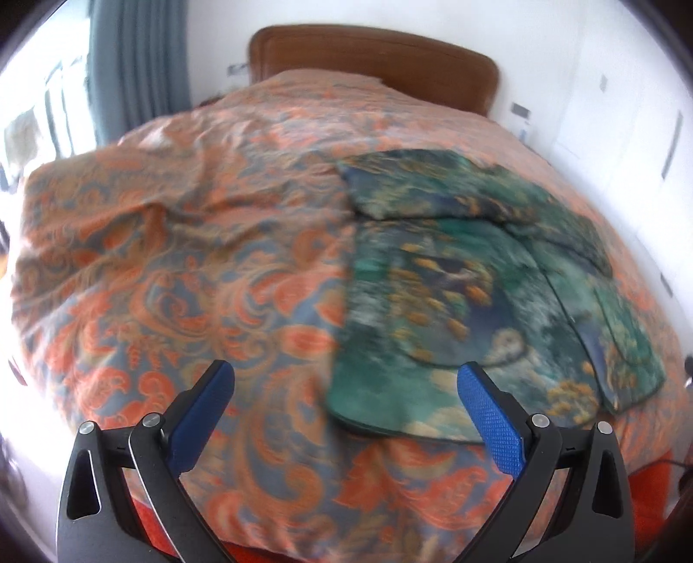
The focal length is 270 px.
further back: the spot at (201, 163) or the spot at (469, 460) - the spot at (201, 163)
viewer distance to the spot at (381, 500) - 126 millimeters
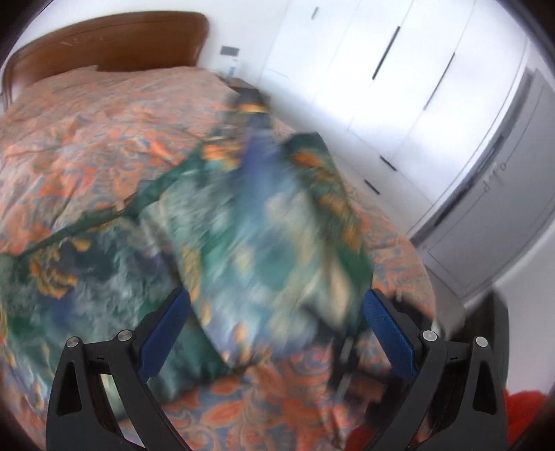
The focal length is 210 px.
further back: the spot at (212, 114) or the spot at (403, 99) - the spot at (403, 99)
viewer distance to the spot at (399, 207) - 1244 millimeters
